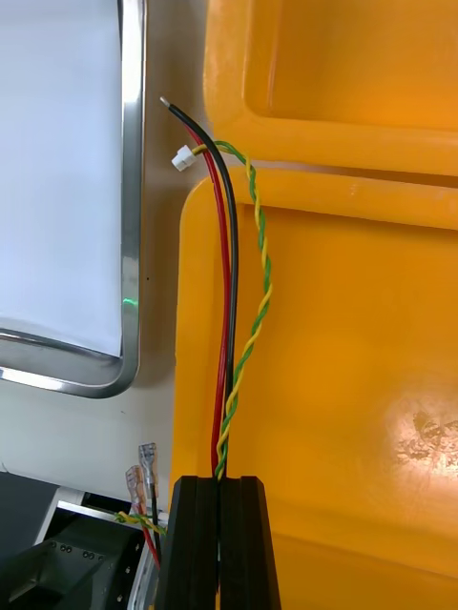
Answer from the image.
<question>Does the spot at 236,431 or the spot at 147,553 sit farther from the camera? Return JSON.</question>
<answer>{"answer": "spot at 147,553"}</answer>
<question>The spot at 22,566 vs the spot at 268,363: is the first one farther from the camera? Return JSON.</question>
<answer>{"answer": true}</answer>
<question>the camera and the spot at 291,349 less than 10 centimetres apart? Return JSON.</question>
<answer>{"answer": false}</answer>
<question>Measure the straight-line distance from the spot at 277,327 to the spot at 291,349. Measure in centimeters. Return JSON.</question>
<answer>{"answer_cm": 1.8}</answer>
<question>How far back from the lens is the spot at 281,377? Measure in centimeters. Return JSON.</question>
<answer>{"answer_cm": 25.5}</answer>
<question>Judge whether the spot at 277,327 lies more than 60 centimetres away from the camera. Return JSON.</question>
<answer>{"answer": false}</answer>
